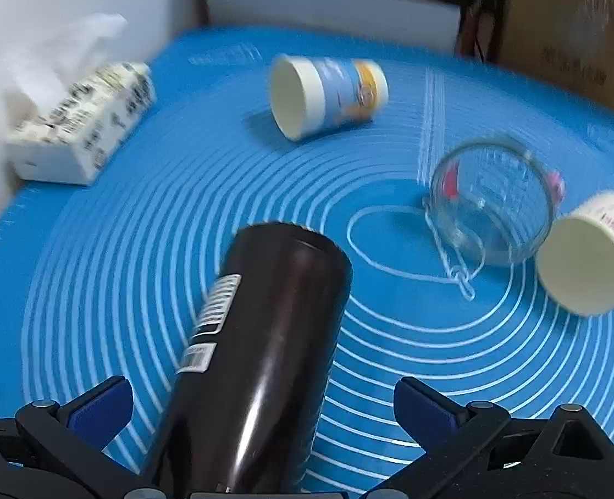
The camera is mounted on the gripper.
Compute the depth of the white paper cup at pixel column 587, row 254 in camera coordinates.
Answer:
0.211 meters.
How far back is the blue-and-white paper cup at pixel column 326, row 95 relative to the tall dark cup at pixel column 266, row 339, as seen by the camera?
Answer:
0.146 meters.
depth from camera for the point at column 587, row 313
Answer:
0.224 meters.
